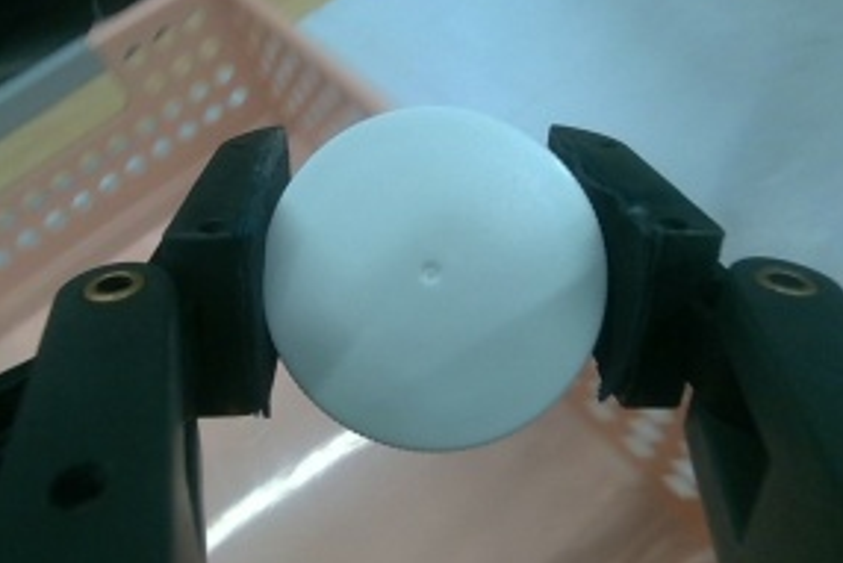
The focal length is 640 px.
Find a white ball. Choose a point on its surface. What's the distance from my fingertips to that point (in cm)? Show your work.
Where the fingertips would meet: pixel (412, 194), depth ≈ 10.8 cm
White ball: pixel (437, 243), depth ≈ 8.9 cm
Forward = object depth - fingertip depth = 8.9 - 10.8 = -1.9 cm
Right of the fingertips ≈ 0.3 cm
Down from the fingertips ≈ 0.8 cm
Distance = √(forward² + right² + down²) = √((-1.9)² + 0.3² + 0.8²) = 2.1 cm
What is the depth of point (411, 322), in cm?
8.8
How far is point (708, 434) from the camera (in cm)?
7.9
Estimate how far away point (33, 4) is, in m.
1.549
